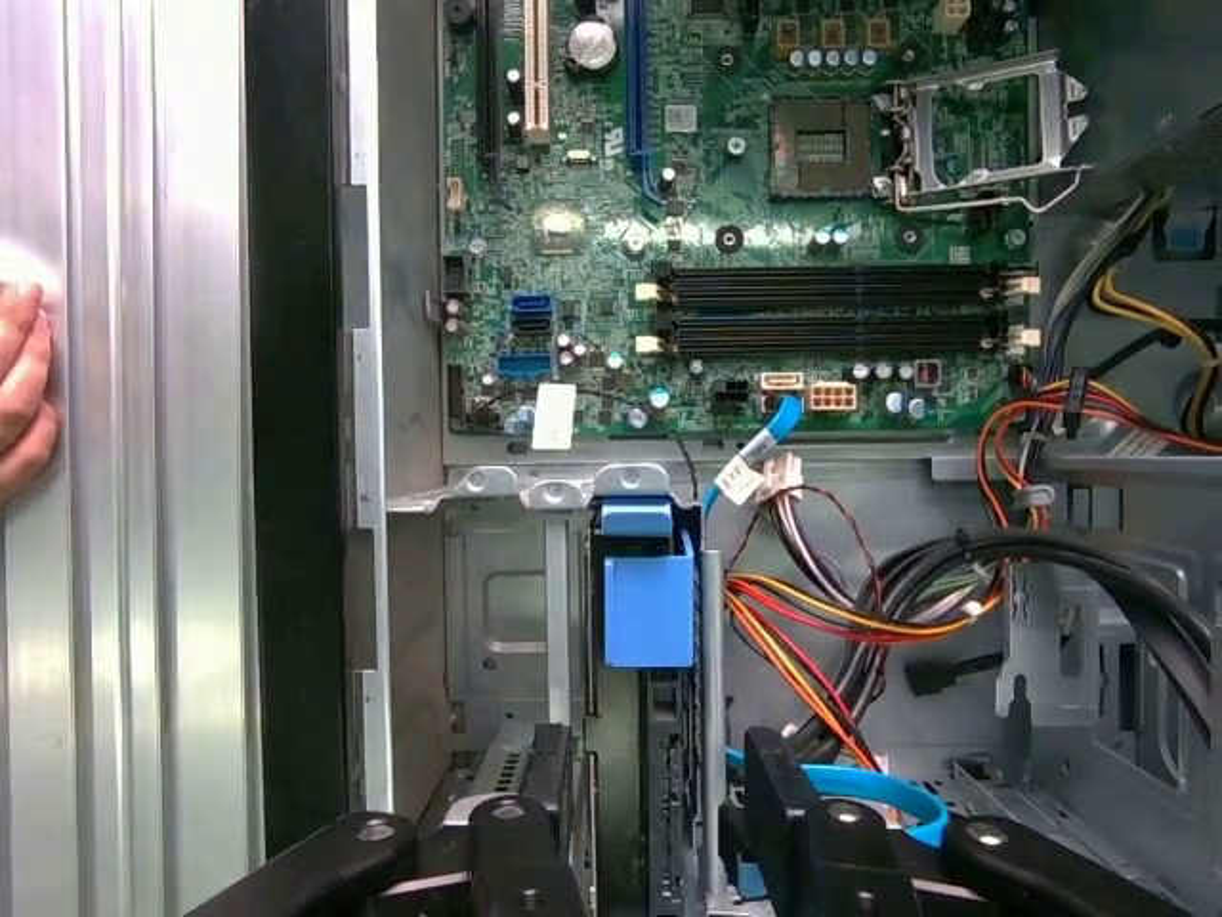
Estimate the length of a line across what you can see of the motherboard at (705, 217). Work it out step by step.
True size: about 24.1 cm
Opposite edges: (445, 217), (1028, 217)
Size in the image = 1028 - 445 = 583 px
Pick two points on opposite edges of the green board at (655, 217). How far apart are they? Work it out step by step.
True size: about 24.0 cm
Opposite edges: (445, 217), (1026, 217)
Size in the image = 1026 - 445 = 581 px
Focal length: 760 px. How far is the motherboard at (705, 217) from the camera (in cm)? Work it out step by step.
Depth = focal length * true size / size in the image = 760 * 24.1 / 583 = 31.4 cm
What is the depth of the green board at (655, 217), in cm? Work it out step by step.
Depth = focal length * true size / size in the image = 760 * 24.0 / 581 = 31.4 cm
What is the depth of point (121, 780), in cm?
34.3
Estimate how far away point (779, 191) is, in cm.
31.1
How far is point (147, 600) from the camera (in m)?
0.342
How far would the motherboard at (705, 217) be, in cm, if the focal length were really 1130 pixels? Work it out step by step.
Depth = focal length * true size / size in the image = 1130 * 24.1 / 583 = 46.7 cm
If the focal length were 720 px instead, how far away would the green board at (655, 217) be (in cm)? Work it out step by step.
Depth = focal length * true size / size in the image = 720 * 24.0 / 581 = 29.7 cm
